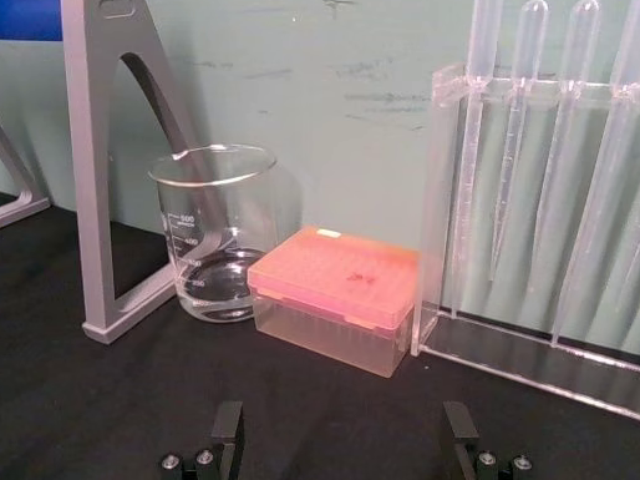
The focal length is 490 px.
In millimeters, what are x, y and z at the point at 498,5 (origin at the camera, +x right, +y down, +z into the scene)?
(90, -118, 250)

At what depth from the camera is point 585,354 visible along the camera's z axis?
328 millimetres

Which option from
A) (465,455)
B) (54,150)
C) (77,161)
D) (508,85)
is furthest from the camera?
(54,150)

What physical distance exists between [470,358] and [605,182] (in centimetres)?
13.9

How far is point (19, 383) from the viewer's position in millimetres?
323

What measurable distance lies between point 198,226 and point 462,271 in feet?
0.633

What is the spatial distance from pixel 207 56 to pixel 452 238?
24.2 cm

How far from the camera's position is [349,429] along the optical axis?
28.1 cm

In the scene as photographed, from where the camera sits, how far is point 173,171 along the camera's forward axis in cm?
37.8

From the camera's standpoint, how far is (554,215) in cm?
31.5

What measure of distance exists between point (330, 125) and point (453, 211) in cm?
11.3

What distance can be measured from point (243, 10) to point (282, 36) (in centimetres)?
3.7

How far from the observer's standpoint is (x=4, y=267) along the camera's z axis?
0.466m

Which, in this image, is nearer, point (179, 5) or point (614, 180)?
point (614, 180)

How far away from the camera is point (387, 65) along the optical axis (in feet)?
1.092

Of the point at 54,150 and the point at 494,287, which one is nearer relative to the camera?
the point at 494,287

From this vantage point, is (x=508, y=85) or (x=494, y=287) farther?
(x=494, y=287)

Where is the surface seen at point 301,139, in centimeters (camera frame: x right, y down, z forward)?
(-1.4, -7.9, 39.0)

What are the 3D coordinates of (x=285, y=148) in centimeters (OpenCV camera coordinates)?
(-2.8, -7.4, 40.2)

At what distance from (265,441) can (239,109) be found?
26.2 cm

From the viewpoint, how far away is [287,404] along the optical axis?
30.0 cm

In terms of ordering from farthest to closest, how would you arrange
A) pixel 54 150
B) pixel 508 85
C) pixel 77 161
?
1. pixel 54 150
2. pixel 77 161
3. pixel 508 85

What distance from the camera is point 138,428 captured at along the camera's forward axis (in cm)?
28.6
